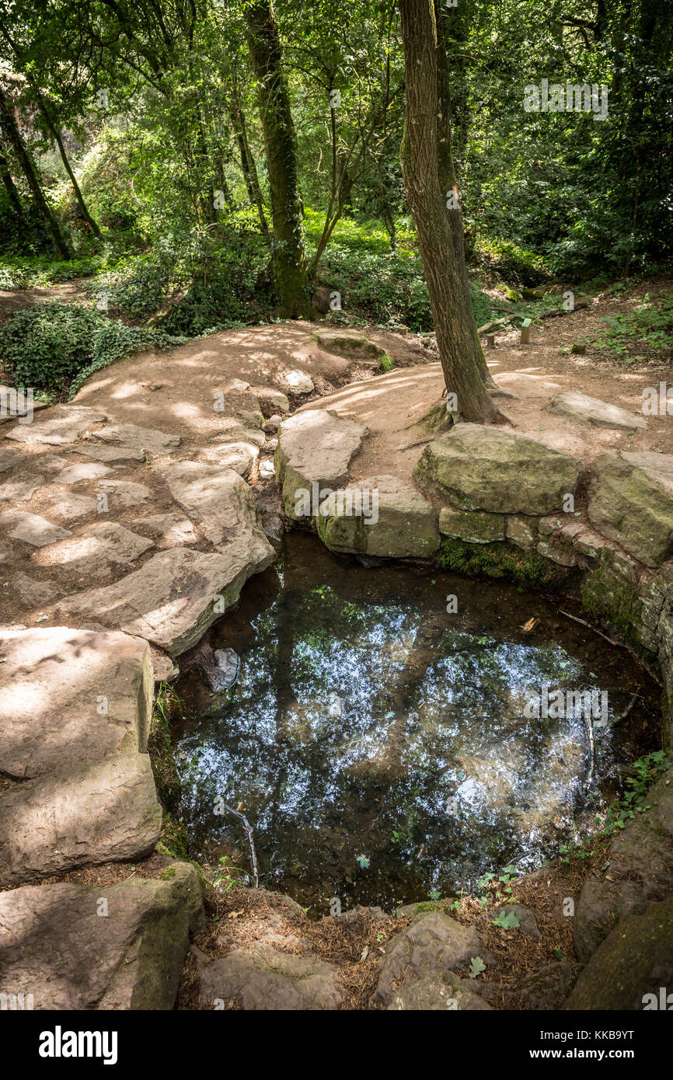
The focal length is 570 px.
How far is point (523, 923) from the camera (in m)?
2.793
